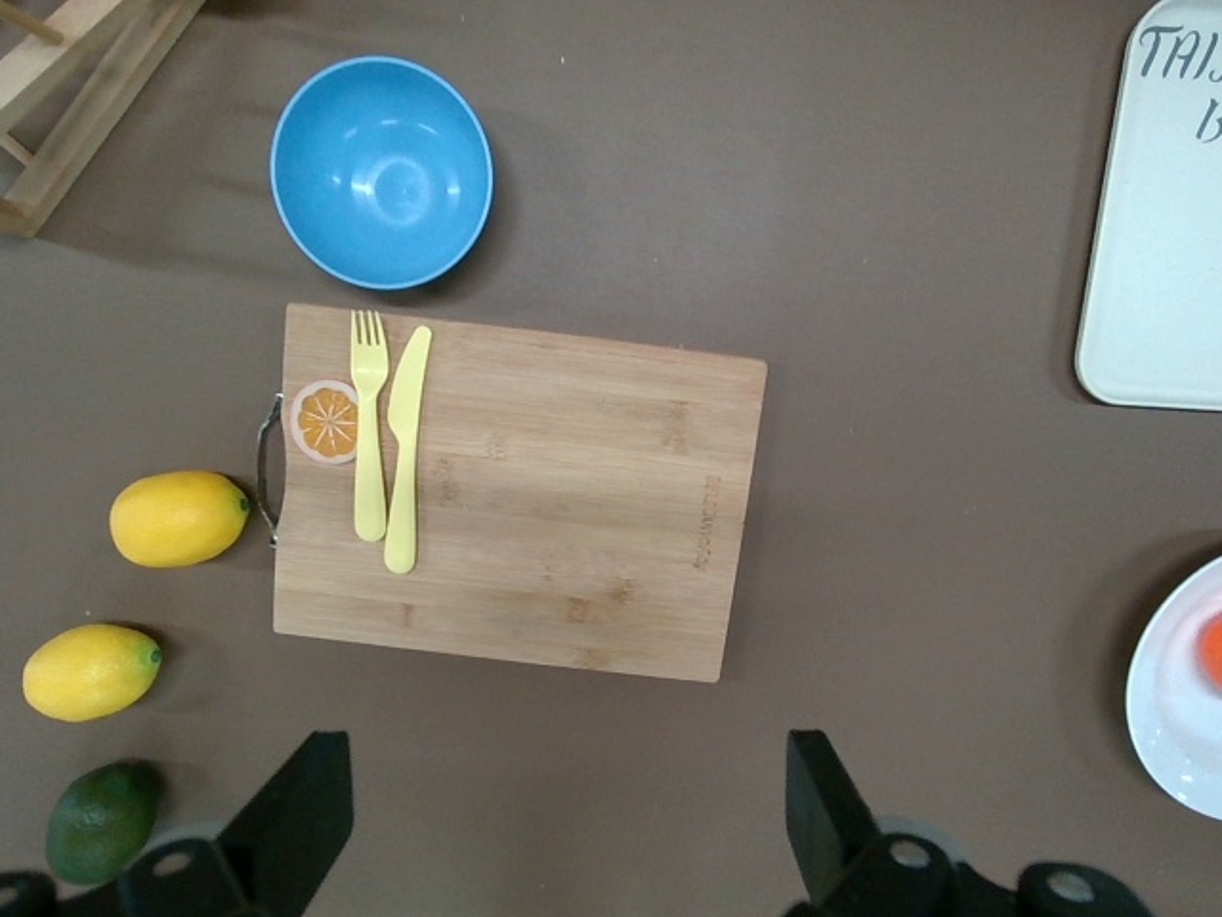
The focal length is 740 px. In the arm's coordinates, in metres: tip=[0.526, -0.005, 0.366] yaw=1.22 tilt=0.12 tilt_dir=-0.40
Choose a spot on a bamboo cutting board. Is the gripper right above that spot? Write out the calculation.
Bamboo cutting board: at (583, 472)
Where the gripper would land: (605, 452)
Gap right in the picture ≈ -0.016 m
Gap up in the picture ≈ -0.014 m
Picture right, in the arm's axes = (cos(yaw), sin(yaw)) = (cos(1.22), sin(1.22)) = (0.344, 0.939)
Picture up, in the arm's axes = (-sin(yaw), cos(yaw)) = (-0.939, 0.344)
Move = gap right · picture right + gap up · picture up = -0.016 · (0.344, 0.939) + (-0.014) · (-0.939, 0.344) = (0.008, -0.020) m
Target = tip + move = (0.526, -0.005) + (0.008, -0.020) = (0.534, -0.025) m
Length of the move = √(0.008² + (-0.020)²) = 0.022 m
Lined up (within 0.02 m)? 0.022 ≥ 0.02, so no
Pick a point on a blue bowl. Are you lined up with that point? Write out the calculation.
Blue bowl: at (379, 148)
Where the gripper would land: (605, 452)
Gap right in the picture ≈ -0.144 m
Gap up in the picture ≈ 0.203 m
Picture right, in the arm's axes = (cos(yaw), sin(yaw)) = (cos(1.22), sin(1.22)) = (0.344, 0.939)
Picture up, in the arm's axes = (-sin(yaw), cos(yaw)) = (-0.939, 0.344)
Move = gap right · picture right + gap up · picture up = -0.144 · (0.344, 0.939) + 0.203 · (-0.939, 0.344) = (-0.240, -0.065) m
Target = tip + move = (0.526, -0.005) + (-0.240, -0.065) = (0.286, -0.070) m
Length of the move = √((-0.240)² + (-0.065)²) = 0.249 m
Lined up (within 0.02 m)? 0.249 ≥ 0.02, so no
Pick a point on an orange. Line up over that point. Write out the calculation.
Orange: at (325, 405)
Where the gripper would land: (605, 452)
Gap right in the picture ≈ -0.191 m
Gap up in the picture ≈ 0.036 m
Picture right, in the arm's axes = (cos(yaw), sin(yaw)) = (cos(1.22), sin(1.22)) = (0.344, 0.939)
Picture up, in the arm's axes = (-sin(yaw), cos(yaw)) = (-0.939, 0.344)
Move = gap right · picture right + gap up · picture up = -0.191 · (0.344, 0.939) + 0.036 · (-0.939, 0.344) = (-0.100, -0.167) m
Target = tip + move = (0.526, -0.005) + (-0.100, -0.167) = (0.426, -0.172) m
Length of the move = √((-0.100)² + (-0.167)²) = 0.195 m
Lined up already (within 0.02 m)? 0.195 ≥ 0.02, so no
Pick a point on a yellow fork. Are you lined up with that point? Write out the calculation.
Yellow fork: at (371, 363)
Where the gripper would land: (605, 452)
Gap right in the picture ≈ -0.157 m
Gap up in the picture ≈ 0.064 m
Picture right, in the arm's axes = (cos(yaw), sin(yaw)) = (cos(1.22), sin(1.22)) = (0.344, 0.939)
Picture up, in the arm's axes = (-sin(yaw), cos(yaw)) = (-0.939, 0.344)
Move = gap right · picture right + gap up · picture up = -0.157 · (0.344, 0.939) + 0.064 · (-0.939, 0.344) = (-0.114, -0.125) m
Target = tip + move = (0.526, -0.005) + (-0.114, -0.125) = (0.412, -0.130) m
Length of the move = √((-0.114)² + (-0.125)²) = 0.169 m
Lined up (within 0.02 m)? 0.169 ≥ 0.02, so no
